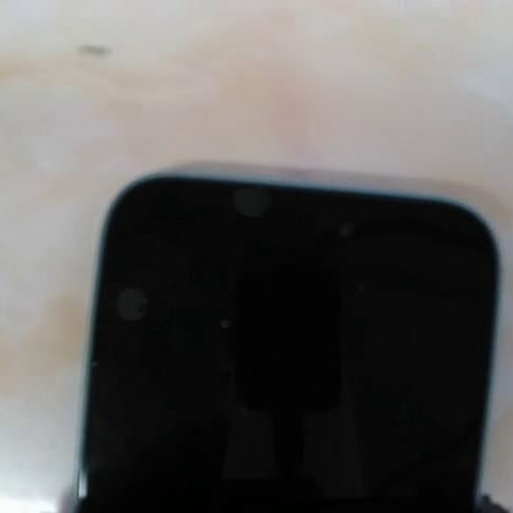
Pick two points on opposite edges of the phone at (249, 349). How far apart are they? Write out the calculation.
Real span ≈ 7.4 cm
Edges: (92, 336), (489, 370)
Span in the image = √((489 − 92)² + (370 − 336)²) = 398 px
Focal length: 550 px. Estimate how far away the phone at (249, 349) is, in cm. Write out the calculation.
Distance = focal length × real span ÷ span in the image = 550 × 7.4 ÷ 398 = 10.2 cm
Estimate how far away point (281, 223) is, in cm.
9.8
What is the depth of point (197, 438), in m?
0.094
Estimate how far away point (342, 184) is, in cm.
10.5
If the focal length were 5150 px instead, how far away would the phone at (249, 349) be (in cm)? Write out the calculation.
Distance = focal length × real span ÷ span in the image = 5150 × 7.4 ÷ 398 = 95.8 cm
